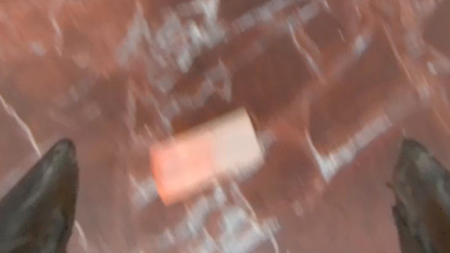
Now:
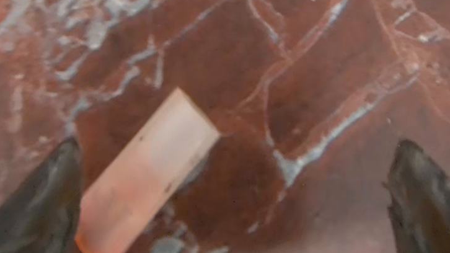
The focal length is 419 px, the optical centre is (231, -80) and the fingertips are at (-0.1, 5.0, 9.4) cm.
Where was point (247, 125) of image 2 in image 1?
[292, 129]
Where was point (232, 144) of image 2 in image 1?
[281, 144]
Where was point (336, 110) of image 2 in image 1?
[361, 122]
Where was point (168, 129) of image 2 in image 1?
[234, 127]
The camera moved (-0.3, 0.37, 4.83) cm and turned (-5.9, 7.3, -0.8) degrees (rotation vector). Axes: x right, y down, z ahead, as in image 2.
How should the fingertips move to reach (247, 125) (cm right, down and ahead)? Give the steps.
Match in image 1: (292, 129)
Lens distortion: small
With the camera's turn undone = (292, 129) rotated by (5.9, -7.3, 0.8) degrees = (234, 76)
Disparity in y = 76 - 125 = -49 px
Pixels from centre = 76 - (-80) = 156 px
Depth = (focal length · move down - pixels from centre · move ahead) / disparity = (419 · 0.37 - 156 · 4.83) / (-49) = (155.03 - 753.48) / (-49) = -598.45 / (-49) = 12.2 cm
Right of the camera ≈ 0.5 cm
Down from the camera ≈ 5.6 cm
Offset = (right, down, depth) - fingertips = (0.5, 5.6, 12.2) - (-0.1, 5.0, 9.4) = (0.6, 0.6, 2.8) cm
Between the fingers? no
